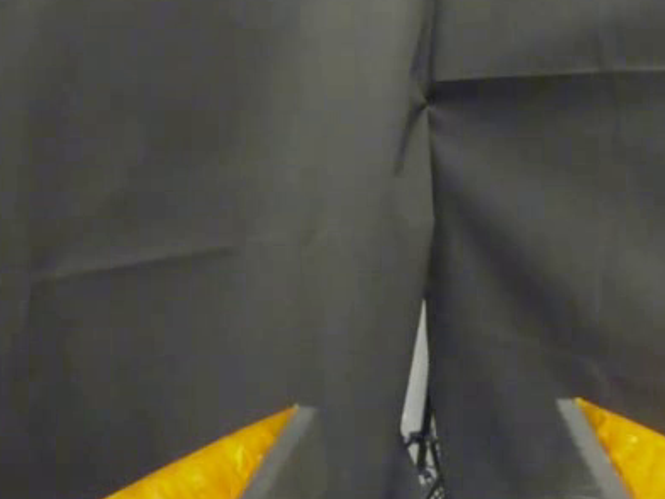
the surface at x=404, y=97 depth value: 69.4 cm
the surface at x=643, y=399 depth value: 57.2 cm
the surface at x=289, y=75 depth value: 63.6 cm
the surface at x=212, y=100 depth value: 61.1 cm
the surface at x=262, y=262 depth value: 67.2 cm
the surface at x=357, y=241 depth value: 71.2 cm
